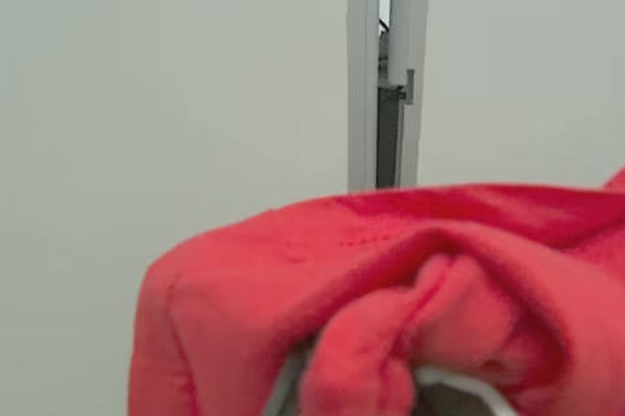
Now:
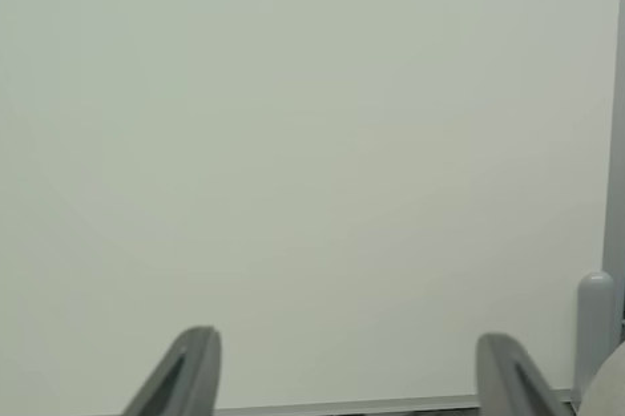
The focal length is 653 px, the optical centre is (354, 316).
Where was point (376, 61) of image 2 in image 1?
[90, 86]
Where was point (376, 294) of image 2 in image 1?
[111, 337]
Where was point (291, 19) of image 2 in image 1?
out of view
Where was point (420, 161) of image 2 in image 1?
[149, 195]
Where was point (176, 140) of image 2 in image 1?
out of view
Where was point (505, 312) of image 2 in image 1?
hidden
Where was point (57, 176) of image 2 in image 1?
out of view
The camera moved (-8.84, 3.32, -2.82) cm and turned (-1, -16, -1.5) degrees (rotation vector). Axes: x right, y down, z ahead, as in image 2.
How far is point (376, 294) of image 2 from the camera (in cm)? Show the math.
Match in image 1: (111, 337)
Lens distortion: small
Without the rotation = (111, 337) rotated by (1, 16, 1.5) degrees = (303, 321)
Parallax in x = 303 - 376 = -73 px
Pixels from centre = 303 - 354 = -51 px
Depth = (focal length * move right - pixels from centre * move ahead) / parallax = (653 * (-8.84) - (-51) * (-2.82)) / (-73) = (-5772.52 - 143.82) / (-73) = -5916.34 / (-73) = 81.0 cm
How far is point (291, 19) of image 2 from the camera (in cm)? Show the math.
Match in image 1: out of view, so can't triangulate
Depth ~ 65.8 cm
